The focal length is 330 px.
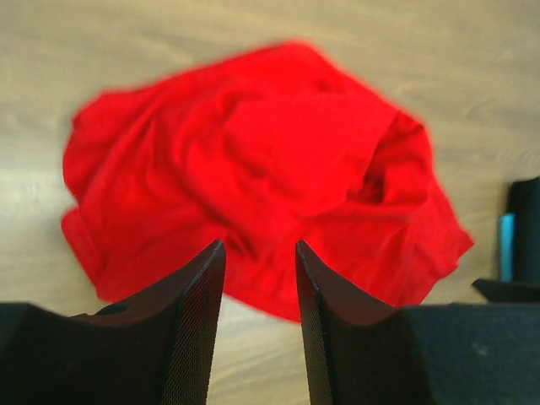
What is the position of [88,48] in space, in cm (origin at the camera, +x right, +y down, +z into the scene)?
(-13.4, -11.5, 23.8)

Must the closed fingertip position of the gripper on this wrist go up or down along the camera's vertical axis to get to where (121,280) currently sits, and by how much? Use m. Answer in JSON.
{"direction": "down", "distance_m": 0.035}

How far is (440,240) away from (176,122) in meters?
0.354

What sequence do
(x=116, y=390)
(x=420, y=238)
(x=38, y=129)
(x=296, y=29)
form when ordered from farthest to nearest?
(x=420, y=238), (x=296, y=29), (x=38, y=129), (x=116, y=390)

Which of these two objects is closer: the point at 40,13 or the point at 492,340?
the point at 492,340

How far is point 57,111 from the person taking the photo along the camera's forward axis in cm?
22.9

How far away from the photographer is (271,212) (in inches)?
9.76

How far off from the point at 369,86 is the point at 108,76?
26.3 centimetres

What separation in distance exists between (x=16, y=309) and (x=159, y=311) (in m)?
0.039

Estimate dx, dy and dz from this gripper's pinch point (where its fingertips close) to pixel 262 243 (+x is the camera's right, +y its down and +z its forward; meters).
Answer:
(-0.001, 0.009, 0.098)

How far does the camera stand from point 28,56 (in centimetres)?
22.1

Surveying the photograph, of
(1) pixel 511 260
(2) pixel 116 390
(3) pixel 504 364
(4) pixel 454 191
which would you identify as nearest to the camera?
(3) pixel 504 364

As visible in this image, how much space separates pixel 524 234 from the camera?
0.460 m

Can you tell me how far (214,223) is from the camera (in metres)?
0.253

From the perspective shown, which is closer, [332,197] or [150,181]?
[150,181]

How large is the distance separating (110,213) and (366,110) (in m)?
0.219

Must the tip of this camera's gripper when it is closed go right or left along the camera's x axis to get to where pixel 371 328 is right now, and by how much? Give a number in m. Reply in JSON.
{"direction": "right", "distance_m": 0.019}

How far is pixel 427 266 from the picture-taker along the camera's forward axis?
404 millimetres

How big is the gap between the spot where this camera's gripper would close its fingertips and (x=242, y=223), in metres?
0.095

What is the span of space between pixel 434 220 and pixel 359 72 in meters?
0.206

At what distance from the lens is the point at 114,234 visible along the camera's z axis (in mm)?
234

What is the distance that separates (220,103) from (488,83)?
17.32 inches

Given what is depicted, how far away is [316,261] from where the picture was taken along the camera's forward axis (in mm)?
116

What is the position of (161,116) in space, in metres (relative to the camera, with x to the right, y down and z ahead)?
(-0.081, -0.066, 0.241)

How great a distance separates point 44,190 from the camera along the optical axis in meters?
0.225

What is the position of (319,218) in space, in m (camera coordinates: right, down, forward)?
(0.044, 0.011, 0.312)

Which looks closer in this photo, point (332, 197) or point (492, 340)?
point (492, 340)
